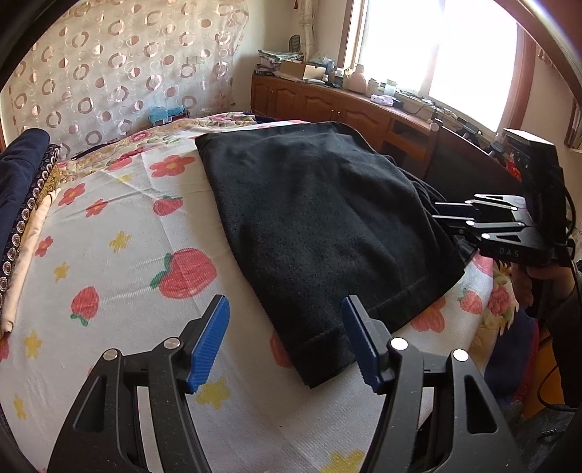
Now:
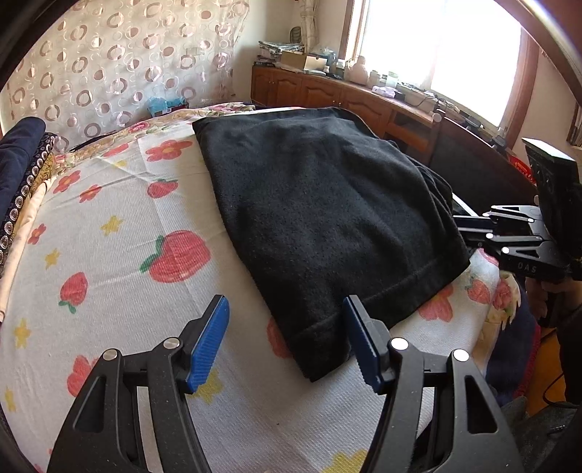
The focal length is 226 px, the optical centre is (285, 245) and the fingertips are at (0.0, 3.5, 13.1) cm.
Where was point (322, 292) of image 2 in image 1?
[320, 307]
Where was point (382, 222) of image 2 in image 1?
[377, 241]
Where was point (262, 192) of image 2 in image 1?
[264, 212]
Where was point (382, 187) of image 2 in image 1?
[378, 206]
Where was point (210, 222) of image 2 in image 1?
[215, 241]
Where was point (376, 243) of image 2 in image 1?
[371, 261]
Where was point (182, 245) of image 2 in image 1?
[190, 263]
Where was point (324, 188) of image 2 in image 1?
[322, 208]
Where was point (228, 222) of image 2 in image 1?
[232, 242]
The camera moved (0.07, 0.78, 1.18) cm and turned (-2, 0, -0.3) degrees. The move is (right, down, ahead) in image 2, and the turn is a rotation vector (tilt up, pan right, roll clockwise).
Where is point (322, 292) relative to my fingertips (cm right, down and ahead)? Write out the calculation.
Match in image 1: (320, 307)
Lens distortion: small
With the camera's turn undone = (320, 307) rotated by (2, 0, 0.3) degrees = (319, 299)
Shift in y = 299 - 292 = 7 px, too small to triangulate
Estimated depth ~ 11.8 cm
Right of the camera = (x - centre x) * depth / focal length = (322 - 285) * 11.8 / 226 = 1.9 cm
Down from the camera = (y - centre y) * depth / focal length = (292 - 245) * 11.8 / 226 = 2.5 cm
From the fingertips = (right, down, depth) - fingertips = (1.9, 2.5, 11.8) - (0.0, 3.5, 13.1) = (1.9, -1.0, -1.3) cm
If I closed now, would that point be between the fingertips? maybe
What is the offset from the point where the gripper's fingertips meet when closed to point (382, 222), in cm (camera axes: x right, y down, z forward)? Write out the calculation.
Match in image 1: (377, 241)
Lens distortion: too large to triangulate
Estimated depth ~ 15.4 cm
Right of the camera ~ 7.1 cm
Down from the camera ~ -1.7 cm
From the fingertips = (right, down, depth) - fingertips = (7.1, -1.7, 15.4) - (0.0, 3.5, 13.1) = (7.1, -5.2, 2.3) cm
If I closed now, would that point be between the fingertips? no
